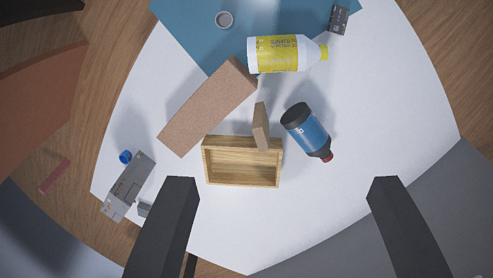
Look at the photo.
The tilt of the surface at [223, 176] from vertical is 0°.
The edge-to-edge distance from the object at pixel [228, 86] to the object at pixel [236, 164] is 1 cm.
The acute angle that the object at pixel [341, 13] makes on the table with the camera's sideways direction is 82°.
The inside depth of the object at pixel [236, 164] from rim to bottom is 4 cm.
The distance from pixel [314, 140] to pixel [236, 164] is 20 cm.
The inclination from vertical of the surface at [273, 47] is 61°.
